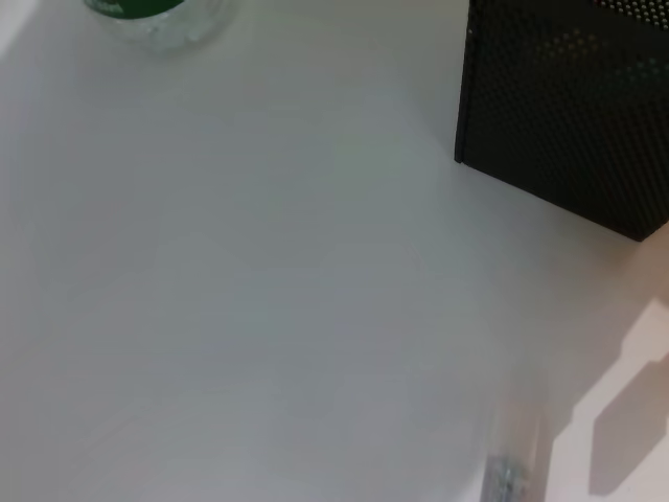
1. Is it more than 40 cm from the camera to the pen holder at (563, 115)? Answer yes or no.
no
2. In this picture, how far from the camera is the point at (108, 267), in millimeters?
239 mm
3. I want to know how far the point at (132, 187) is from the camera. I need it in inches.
9.7 in
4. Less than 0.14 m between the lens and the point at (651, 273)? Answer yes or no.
no
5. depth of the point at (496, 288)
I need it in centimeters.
21.8 cm
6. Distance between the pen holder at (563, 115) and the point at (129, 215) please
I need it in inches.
6.3 in
